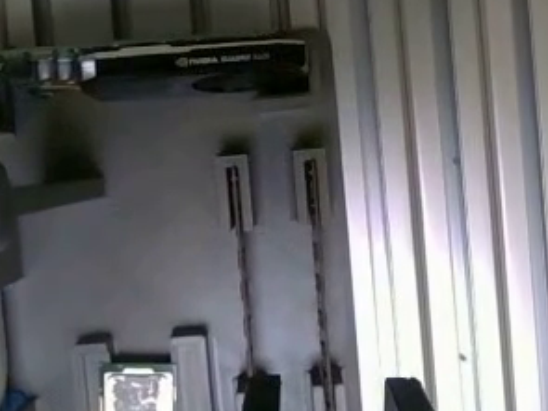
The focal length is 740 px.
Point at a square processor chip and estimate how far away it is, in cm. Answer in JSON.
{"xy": [136, 402], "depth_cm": 35.1}
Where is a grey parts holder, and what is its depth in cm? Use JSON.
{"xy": [155, 259], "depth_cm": 35.9}
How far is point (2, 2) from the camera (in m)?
0.362
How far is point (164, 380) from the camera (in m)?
0.351
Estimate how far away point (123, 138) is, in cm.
35.6
